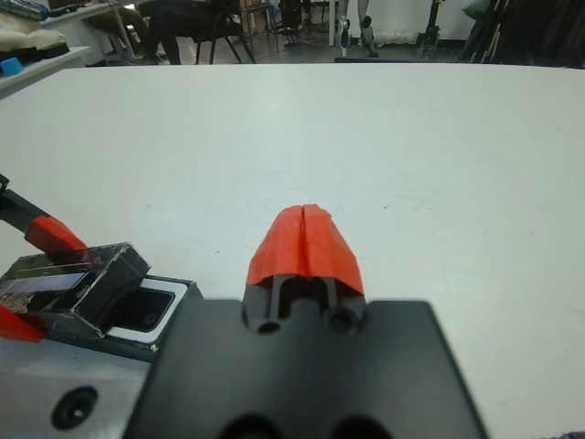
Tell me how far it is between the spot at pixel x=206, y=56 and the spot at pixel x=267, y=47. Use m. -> 0.869
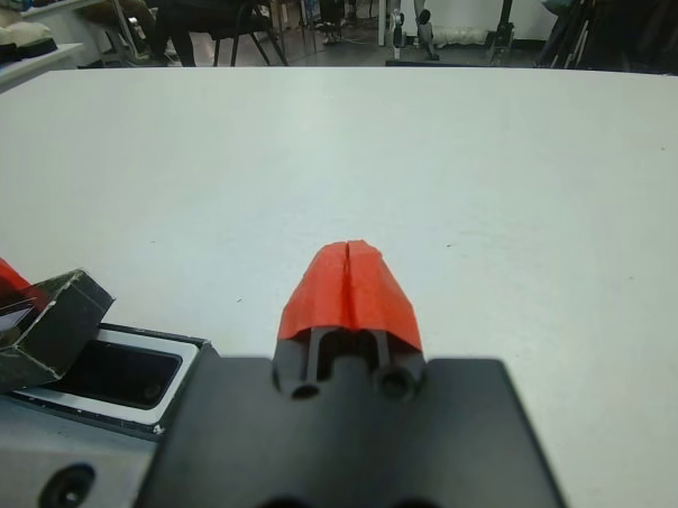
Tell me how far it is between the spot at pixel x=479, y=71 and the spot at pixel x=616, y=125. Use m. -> 0.217
